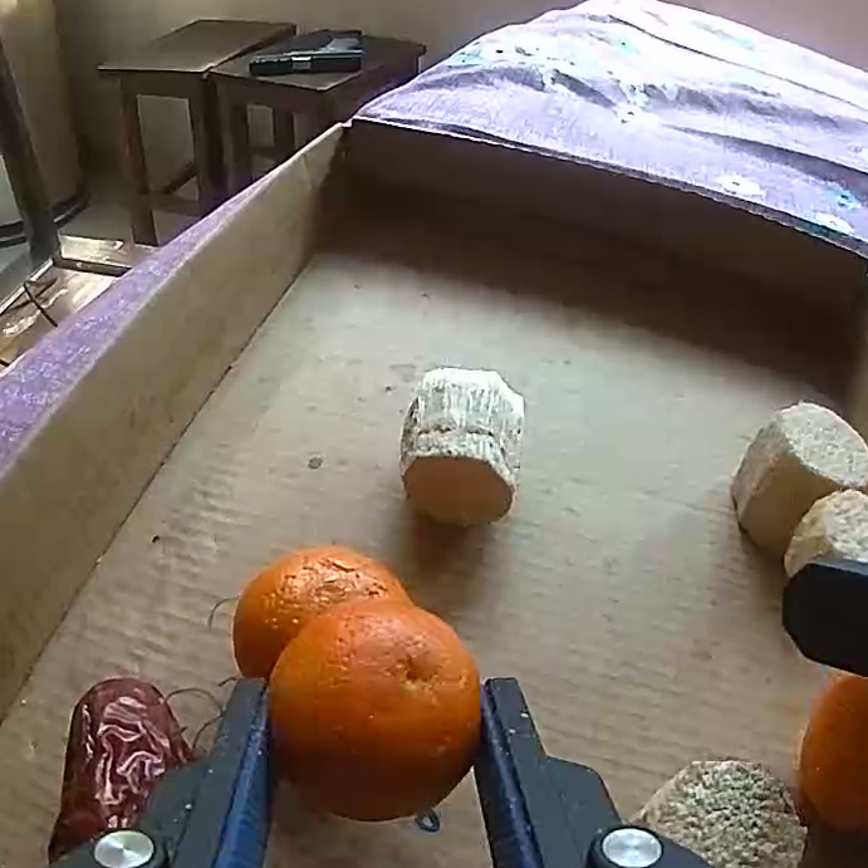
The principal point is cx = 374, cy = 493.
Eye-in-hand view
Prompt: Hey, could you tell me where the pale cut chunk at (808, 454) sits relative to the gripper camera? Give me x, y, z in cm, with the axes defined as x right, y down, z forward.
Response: (10.5, -1.1, 16.8)

